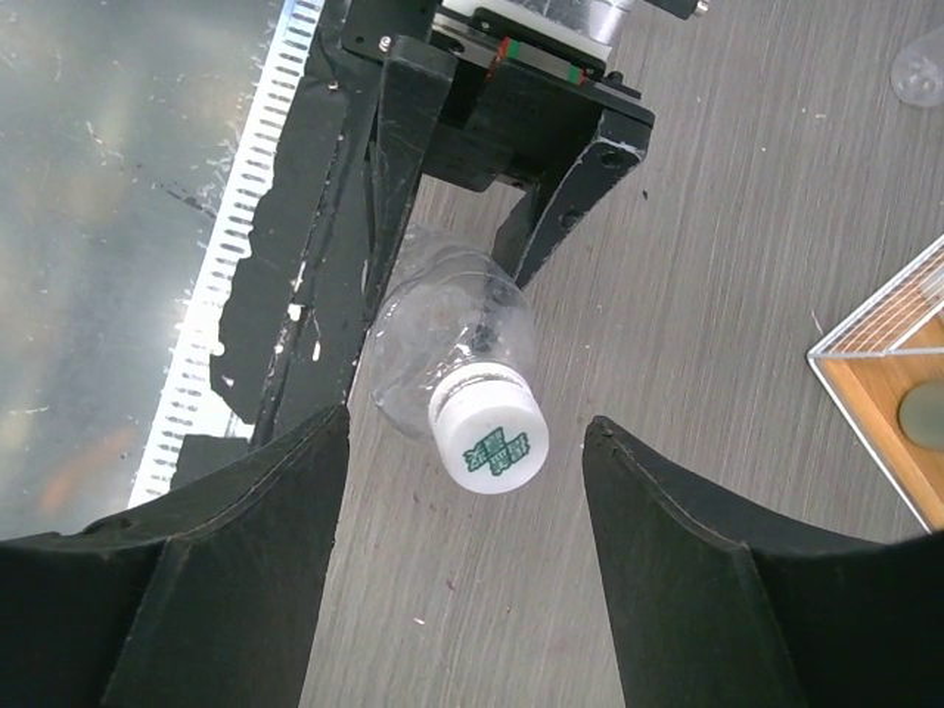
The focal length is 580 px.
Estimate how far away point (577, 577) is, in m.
0.461
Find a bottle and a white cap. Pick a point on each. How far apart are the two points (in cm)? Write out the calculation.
Bottle: pixel (919, 62), depth ≈ 51.4 cm
White cap: pixel (487, 421), depth ≈ 15.2 cm
Gap in the image plane ≈ 48.4 cm
Depth gap = 51.4 − 15.2 = 36.2 cm
Distance = √(gap in the image plane² + depth gap²) = √(48.4² + 36.2²) = 60.4 cm
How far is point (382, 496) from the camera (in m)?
0.439
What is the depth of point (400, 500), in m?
0.441
